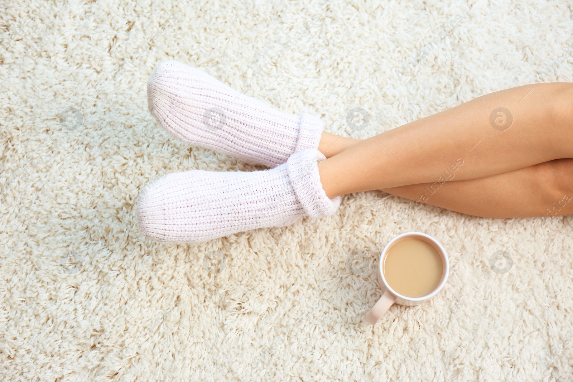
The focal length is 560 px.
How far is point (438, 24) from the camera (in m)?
0.800
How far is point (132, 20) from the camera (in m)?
0.799
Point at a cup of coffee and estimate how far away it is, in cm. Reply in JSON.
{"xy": [409, 272], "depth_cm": 67.5}
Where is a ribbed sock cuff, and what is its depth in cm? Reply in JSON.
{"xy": [310, 184], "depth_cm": 67.0}
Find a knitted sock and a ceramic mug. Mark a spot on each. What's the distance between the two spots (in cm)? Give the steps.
Knitted sock: at (232, 201), depth ≈ 68.2 cm
Ceramic mug: at (395, 295), depth ≈ 64.8 cm
Gap in the image plane ≈ 21.8 cm
Depth gap = 68.2 − 64.8 = 3.4 cm
Total distance = √(gap in the image plane² + depth gap²) = √(21.8² + 3.4²) = 22.1 cm
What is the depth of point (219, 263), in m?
0.742
